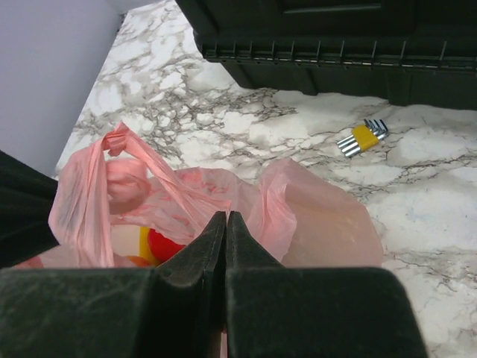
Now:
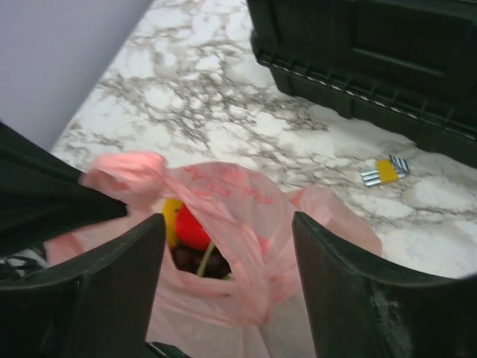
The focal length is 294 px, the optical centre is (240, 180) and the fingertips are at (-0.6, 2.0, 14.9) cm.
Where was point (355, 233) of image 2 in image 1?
[328, 200]
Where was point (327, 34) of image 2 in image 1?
[257, 6]
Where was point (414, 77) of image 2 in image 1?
[353, 21]
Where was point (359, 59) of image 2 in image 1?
[295, 21]
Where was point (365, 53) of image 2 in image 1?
[298, 11]
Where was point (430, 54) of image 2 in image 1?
out of view
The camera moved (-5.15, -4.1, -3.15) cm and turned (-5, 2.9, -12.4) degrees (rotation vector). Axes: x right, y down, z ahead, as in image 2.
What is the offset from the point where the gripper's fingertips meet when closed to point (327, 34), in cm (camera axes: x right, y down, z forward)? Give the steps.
In image 1: (257, 6)
Lens distortion: small
Corrected for the turn = (257, 6) rotated by (5, -2.9, 12.4) degrees = (284, -23)
Disparity in y = -23 - 34 = -57 px
Pixels from centre = -23 - 180 = -203 px
Depth = (focal length * move down - pixels from centre * move ahead) / disparity = (294 * (-4.1) - (-203) * (-3.15)) / (-57) = (-1205.4 - 639.45) / (-57) = -1844.85 / (-57) = 32.4 cm
Right of the camera: about 9.7 cm
Down from the camera: about -16.2 cm
Offset = (right, down, depth) - fingertips = (9.7, -16.2, 32.4) - (-0.6, 2.0, 14.9) = (10.3, -18.2, 17.5) cm
Between the fingers? no
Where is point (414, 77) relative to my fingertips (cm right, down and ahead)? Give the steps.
In image 1: (353, 21)
Lens distortion: small
Corrected for the turn = (353, 21) rotated by (5, -2.9, 12.4) degrees = (376, 18)
Disparity in y = 18 - 77 = -59 px
Pixels from centre = 18 - 180 = -162 px
Depth = (focal length * move down - pixels from centre * move ahead) / disparity = (294 * (-4.1) - (-162) * (-3.15)) / (-59) = (-1205.4 - 510.3) / (-59) = -1715.7 / (-59) = 29.1 cm
Right of the camera: about 17.4 cm
Down from the camera: about -10.4 cm
Offset = (right, down, depth) - fingertips = (17.4, -10.4, 29.1) - (-0.6, 2.0, 14.9) = (18.0, -12.4, 14.2) cm
Between the fingers? no
